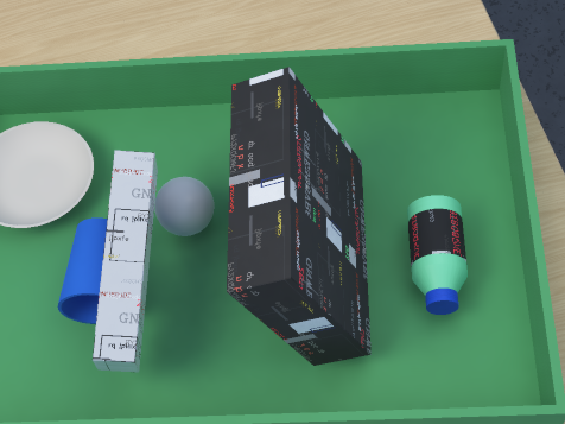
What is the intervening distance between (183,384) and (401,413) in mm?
220

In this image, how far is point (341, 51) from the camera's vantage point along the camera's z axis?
1.105m

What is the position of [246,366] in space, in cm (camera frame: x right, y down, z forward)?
(-3.4, 14.5, 101.0)

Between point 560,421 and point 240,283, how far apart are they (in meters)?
0.294

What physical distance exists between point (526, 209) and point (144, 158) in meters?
0.358

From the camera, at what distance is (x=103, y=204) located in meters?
1.117

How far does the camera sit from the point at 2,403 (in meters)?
1.010

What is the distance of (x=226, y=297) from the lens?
3.444 feet

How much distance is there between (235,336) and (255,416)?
132 millimetres

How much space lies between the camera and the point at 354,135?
3.731ft

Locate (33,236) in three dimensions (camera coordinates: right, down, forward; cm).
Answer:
(-25.4, 2.6, 110.3)

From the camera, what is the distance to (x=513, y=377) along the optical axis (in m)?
0.984

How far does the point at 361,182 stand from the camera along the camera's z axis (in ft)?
3.534

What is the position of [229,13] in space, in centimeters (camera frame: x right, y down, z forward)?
(-6.1, -22.7, 124.3)

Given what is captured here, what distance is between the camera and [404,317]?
1.024 metres

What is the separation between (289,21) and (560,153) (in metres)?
1.034

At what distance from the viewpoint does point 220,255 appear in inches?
42.30
